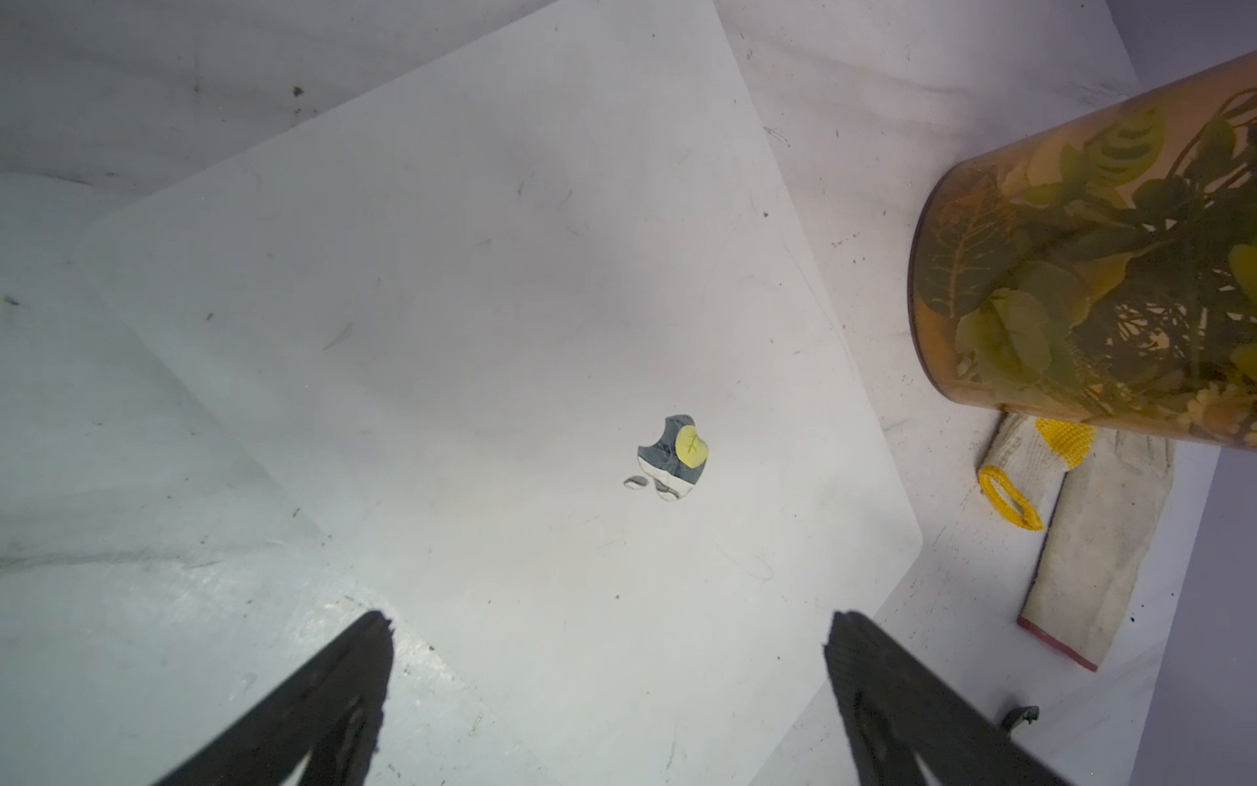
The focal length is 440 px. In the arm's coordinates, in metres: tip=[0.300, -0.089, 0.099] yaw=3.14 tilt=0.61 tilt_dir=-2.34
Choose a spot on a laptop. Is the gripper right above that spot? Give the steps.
Laptop: pixel (509, 306)
Spot straight below the gripper: (531, 528)
Offset right in the image ~ -0.006 m
Offset up in the image ~ 0.074 m
Image right, in the arm's axes = (cos(yaw), sin(yaw)) = (cos(3.14), sin(3.14)) = (-1.000, 0.002)
Image up, in the arm's axes = (-sin(yaw), cos(yaw)) = (-0.002, -1.000)
Move = offset right * image right + offset up * image up = -0.006 * (-1.000, 0.002) + 0.074 * (-0.002, -1.000) = (0.006, -0.074) m
Target = tip + move = (0.300, -0.089) + (0.006, -0.074) = (0.306, -0.163) m
Distance to move = sqrt(0.006**2 + (-0.074)**2) = 0.074 m
Lined up (within 0.02 m)? 0.074 >= 0.02, so no
